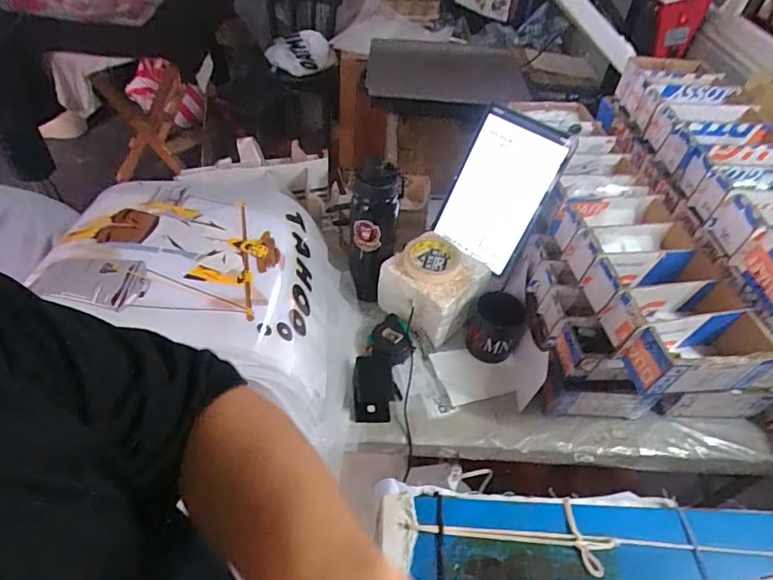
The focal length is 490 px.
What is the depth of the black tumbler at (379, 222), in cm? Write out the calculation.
Edges: (382, 161), (362, 301)
Actual size ≈ 23.8 cm
Apparent size = √((382 - 362)² + (301 - 161)²) = 141 px
Distance = focal length × actual size / apparent size = 490 × 23.8 / 141 = 82.7 cm
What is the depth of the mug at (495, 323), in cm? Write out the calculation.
Edges: (495, 291), (495, 363)
Actual size ≈ 12.3 cm
Apparent size = 363 - 291 = 72 px
Distance = focal length × actual size / apparent size = 490 × 12.3 / 72 = 83.7 cm
